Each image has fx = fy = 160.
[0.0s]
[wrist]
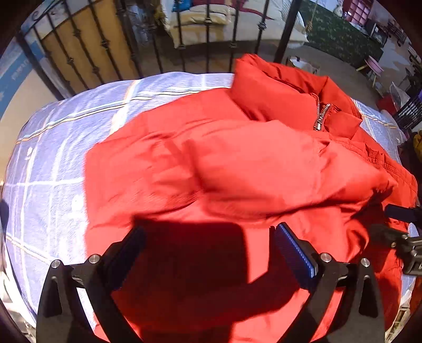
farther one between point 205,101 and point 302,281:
point 205,101
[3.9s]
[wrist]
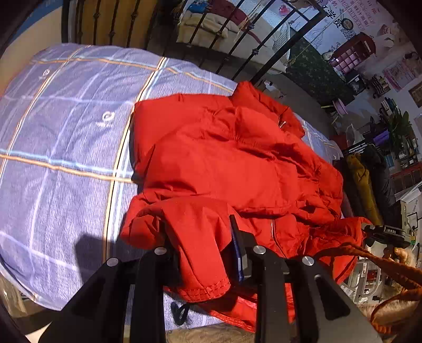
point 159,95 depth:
30.4 centimetres
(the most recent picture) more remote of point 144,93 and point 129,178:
point 144,93
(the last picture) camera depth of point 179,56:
109.9 centimetres
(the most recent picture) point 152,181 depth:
18.1 centimetres
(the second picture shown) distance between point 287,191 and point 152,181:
22.1 centimetres
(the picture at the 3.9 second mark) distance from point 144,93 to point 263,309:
37.2 centimetres
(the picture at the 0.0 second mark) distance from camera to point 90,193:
14.4 centimetres
